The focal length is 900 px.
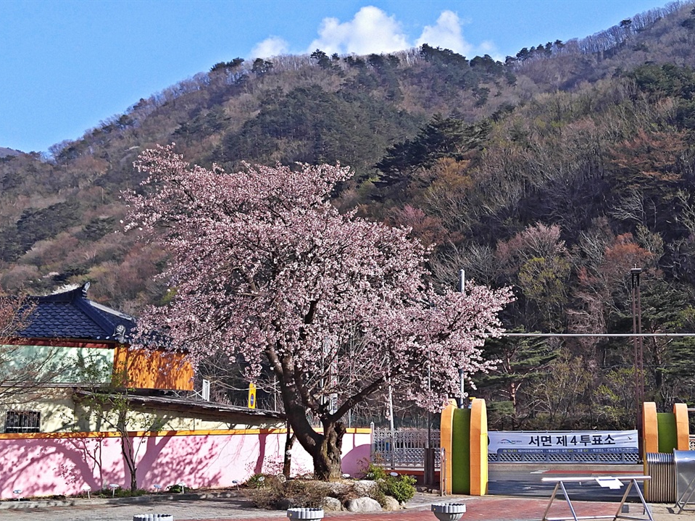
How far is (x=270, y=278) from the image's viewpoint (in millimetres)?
18978

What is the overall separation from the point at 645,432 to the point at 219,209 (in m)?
11.3

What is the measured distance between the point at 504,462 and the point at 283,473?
1989 centimetres

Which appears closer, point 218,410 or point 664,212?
point 218,410

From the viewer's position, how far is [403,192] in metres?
64.0

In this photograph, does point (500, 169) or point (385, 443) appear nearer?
point (385, 443)

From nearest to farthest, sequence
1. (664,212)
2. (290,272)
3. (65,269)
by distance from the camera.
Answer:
(290,272) < (664,212) < (65,269)

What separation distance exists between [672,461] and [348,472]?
352 inches

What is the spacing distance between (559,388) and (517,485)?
21055mm

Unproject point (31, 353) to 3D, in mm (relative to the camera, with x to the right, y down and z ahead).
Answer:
(-7309, 2146, 21042)

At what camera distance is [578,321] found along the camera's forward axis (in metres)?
48.3

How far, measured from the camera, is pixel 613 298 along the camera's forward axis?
1908 inches

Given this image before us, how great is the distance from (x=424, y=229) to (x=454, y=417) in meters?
36.7

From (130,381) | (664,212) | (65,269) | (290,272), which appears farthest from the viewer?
(65,269)

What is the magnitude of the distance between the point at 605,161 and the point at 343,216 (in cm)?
4214

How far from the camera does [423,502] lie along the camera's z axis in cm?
1909

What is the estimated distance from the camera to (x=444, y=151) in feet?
218

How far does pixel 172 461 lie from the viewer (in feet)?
70.1

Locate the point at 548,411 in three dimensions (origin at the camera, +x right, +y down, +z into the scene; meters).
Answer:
(9.98, 7.53, 44.86)

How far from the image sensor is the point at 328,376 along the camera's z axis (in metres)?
19.9

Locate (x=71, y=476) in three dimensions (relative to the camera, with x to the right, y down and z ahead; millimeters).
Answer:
(-5991, 4687, 19727)

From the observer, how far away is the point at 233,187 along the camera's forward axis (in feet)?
66.1

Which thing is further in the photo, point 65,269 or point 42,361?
point 65,269
